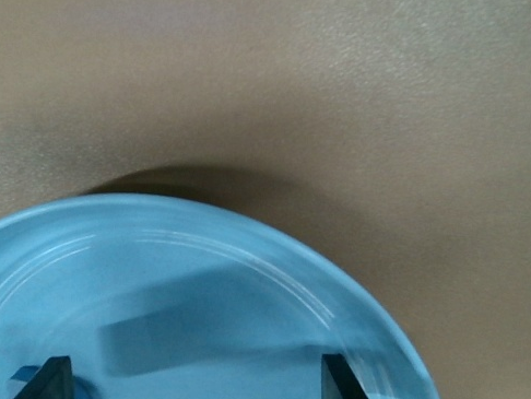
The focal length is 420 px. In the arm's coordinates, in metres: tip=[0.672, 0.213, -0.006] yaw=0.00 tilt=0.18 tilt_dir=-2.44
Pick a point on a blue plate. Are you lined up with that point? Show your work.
Blue plate: pixel (203, 260)
Going straight down, the gripper lands at: (198, 361)
Error right in the picture ≈ 0.005 m
Error up in the picture ≈ 0.044 m
Picture right, in the arm's axes = (cos(yaw), sin(yaw)) = (cos(0.00), sin(0.00)) = (1.000, 0.000)
Picture up, in the arm's axes = (-sin(yaw), cos(yaw)) = (0.000, 1.000)
Move = error right * picture right + error up * picture up = 0.005 * (1.000, 0.000) + 0.044 * (0.000, 1.000) = (0.005, 0.044) m
Goal = tip + move = (0.672, 0.213) + (0.005, 0.044) = (0.677, 0.257) m
Length of the move = sqrt(0.005^2 + 0.044^2) = 0.044 m
Lined up (within 0.02 m)? 0.044 >= 0.02, so no
